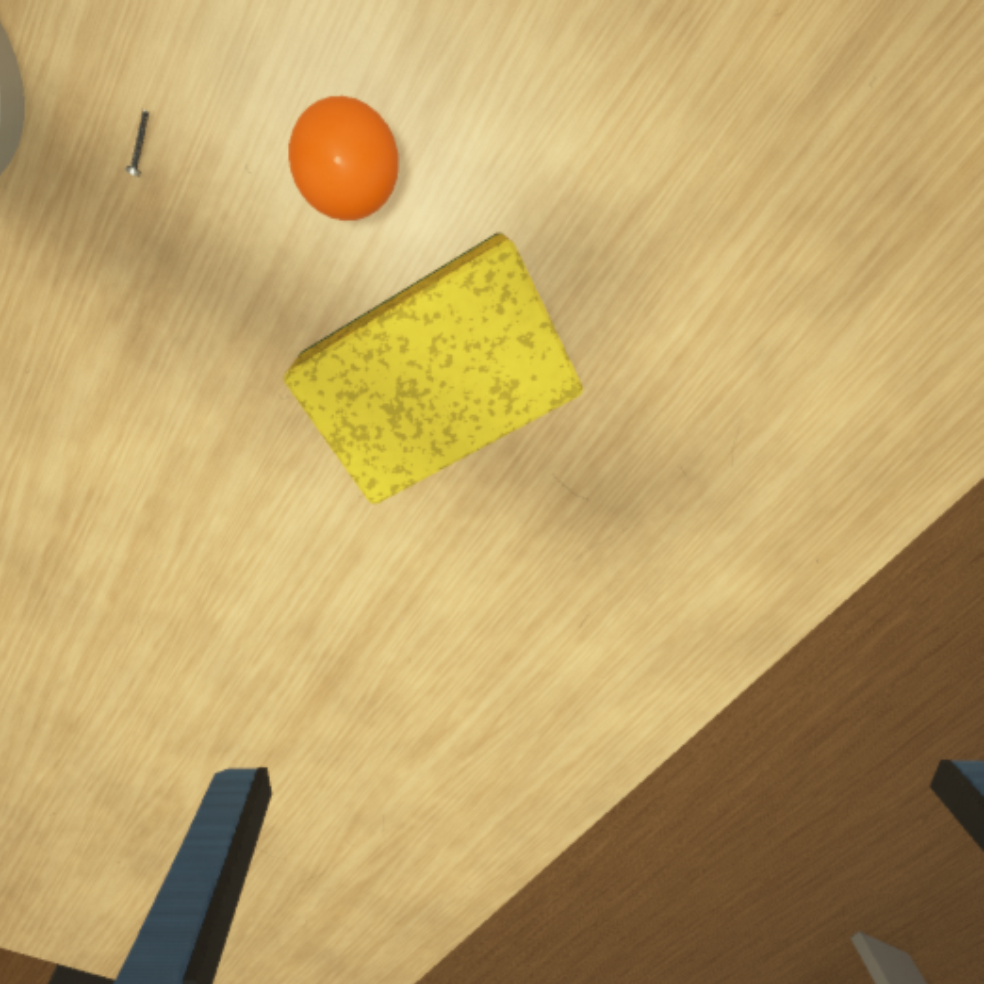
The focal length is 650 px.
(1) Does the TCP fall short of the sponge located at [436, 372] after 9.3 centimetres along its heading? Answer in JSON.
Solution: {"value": true}
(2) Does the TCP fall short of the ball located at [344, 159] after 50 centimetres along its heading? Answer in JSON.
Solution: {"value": false}
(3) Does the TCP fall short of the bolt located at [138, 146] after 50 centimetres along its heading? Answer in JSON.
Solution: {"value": false}
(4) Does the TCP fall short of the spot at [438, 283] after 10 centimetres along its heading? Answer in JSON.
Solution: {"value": true}
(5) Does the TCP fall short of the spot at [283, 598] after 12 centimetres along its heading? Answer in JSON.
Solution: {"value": true}
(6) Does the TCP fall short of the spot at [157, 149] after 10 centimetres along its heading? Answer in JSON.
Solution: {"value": true}
